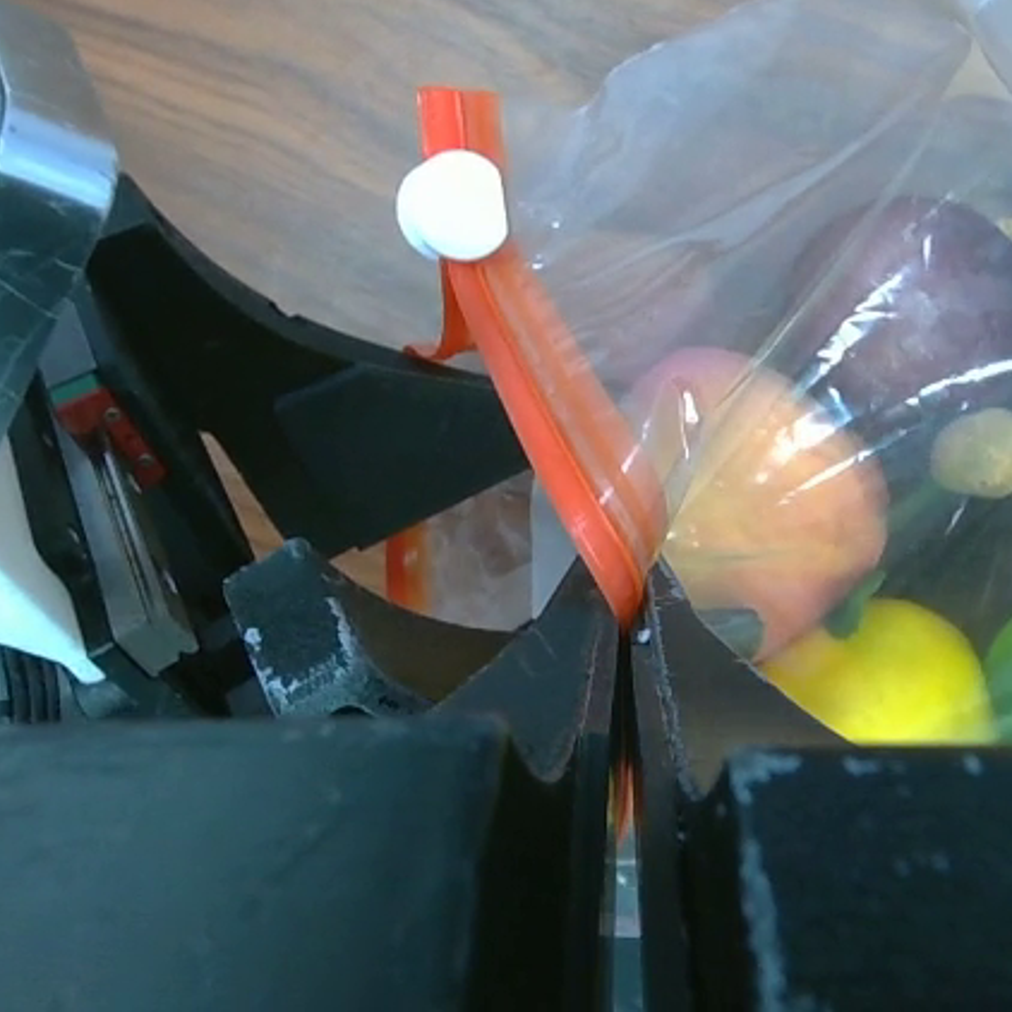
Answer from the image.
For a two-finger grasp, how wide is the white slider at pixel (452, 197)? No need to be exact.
roughly 15 mm
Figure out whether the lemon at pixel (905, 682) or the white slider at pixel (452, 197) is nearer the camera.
the white slider
